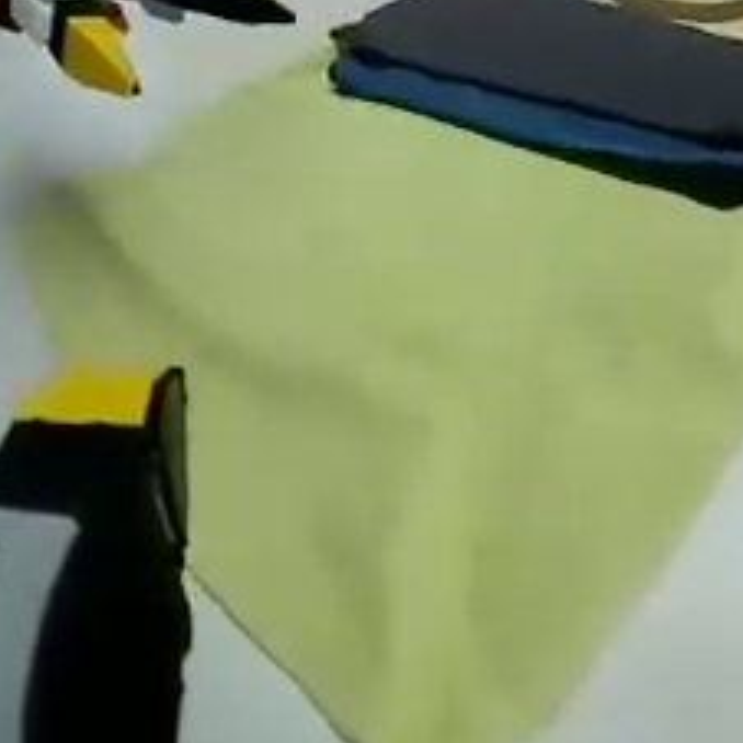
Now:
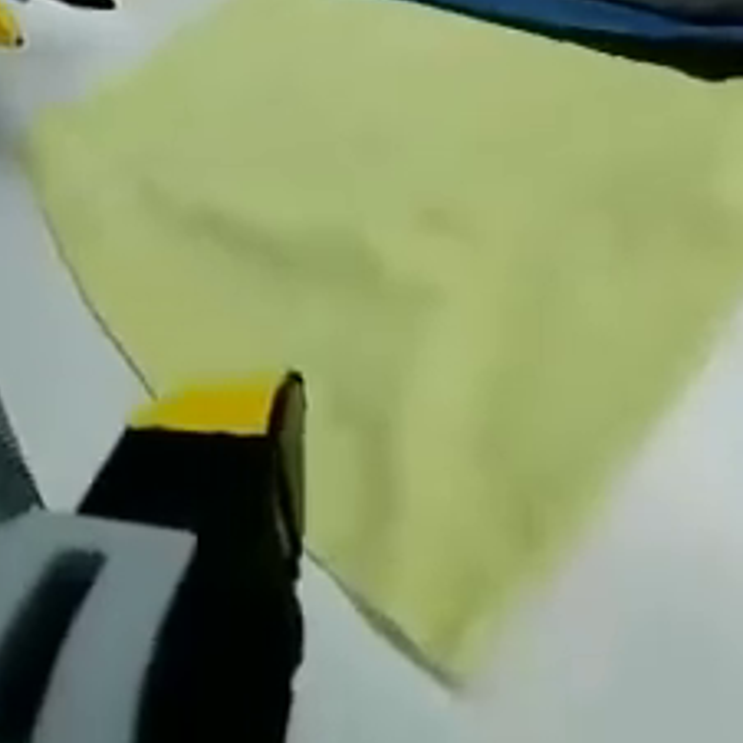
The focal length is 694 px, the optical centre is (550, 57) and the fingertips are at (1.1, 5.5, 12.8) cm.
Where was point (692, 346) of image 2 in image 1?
[691, 492]
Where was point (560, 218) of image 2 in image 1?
[562, 354]
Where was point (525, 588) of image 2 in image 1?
[516, 735]
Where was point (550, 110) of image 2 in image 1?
[554, 237]
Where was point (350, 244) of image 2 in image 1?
[345, 372]
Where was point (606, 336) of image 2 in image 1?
[605, 478]
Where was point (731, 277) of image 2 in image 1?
[734, 416]
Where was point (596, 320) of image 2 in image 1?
[595, 461]
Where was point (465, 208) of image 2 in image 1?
[464, 339]
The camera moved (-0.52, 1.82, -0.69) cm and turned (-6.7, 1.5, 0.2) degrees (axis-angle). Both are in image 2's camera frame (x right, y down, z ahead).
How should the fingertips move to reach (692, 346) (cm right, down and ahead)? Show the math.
Same point in image 1: (691, 492)
Lens distortion: too large to triangulate
Estimated depth ≈ 18.2 cm
Right of the camera ≈ 4.0 cm
Down from the camera ≈ 8.2 cm
Offset = (right, down, depth) - fingertips = (4.0, 8.2, 18.2) - (1.1, 5.5, 12.8) = (2.9, 2.7, 5.4) cm
Would the fingertips close on that exact spot? no
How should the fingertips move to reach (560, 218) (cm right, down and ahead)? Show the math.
Same point in image 1: (562, 354)
Lens distortion: too large to triangulate
Estimated depth ≈ 23.0 cm
Right of the camera ≈ 0.3 cm
Down from the camera ≈ 5.5 cm
Offset = (right, down, depth) - fingertips = (0.3, 5.5, 23.0) - (1.1, 5.5, 12.8) = (-0.8, 0.0, 10.2) cm
Would the fingertips close on that exact spot? no
